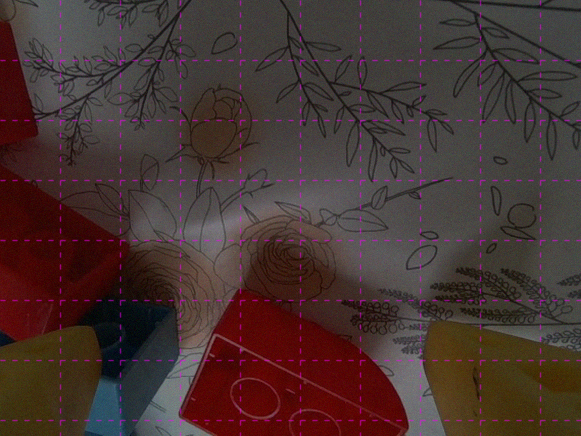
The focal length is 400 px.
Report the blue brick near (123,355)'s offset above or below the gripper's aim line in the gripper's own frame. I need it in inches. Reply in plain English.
For the arm to point straight at the blue brick near (123,355), its up/down shift in the gripper's own frame is 0.7 in down.
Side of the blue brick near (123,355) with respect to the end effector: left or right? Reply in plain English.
Relative to the gripper, the blue brick near (123,355) is on the left.
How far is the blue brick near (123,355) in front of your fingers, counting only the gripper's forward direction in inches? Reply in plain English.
In the pointing direction, the distance still to close between the jaws and the blue brick near (123,355) is 0.5 in.
